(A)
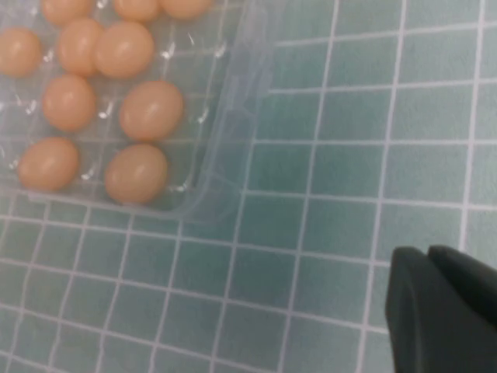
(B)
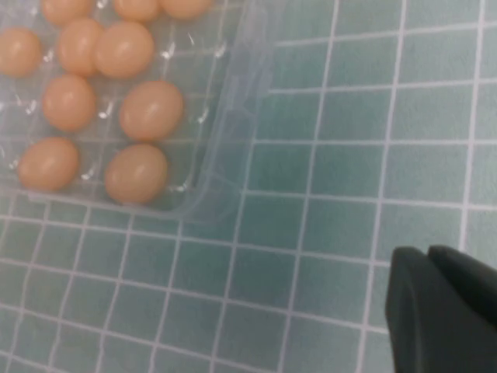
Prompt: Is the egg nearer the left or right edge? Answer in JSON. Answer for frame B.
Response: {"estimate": "left"}

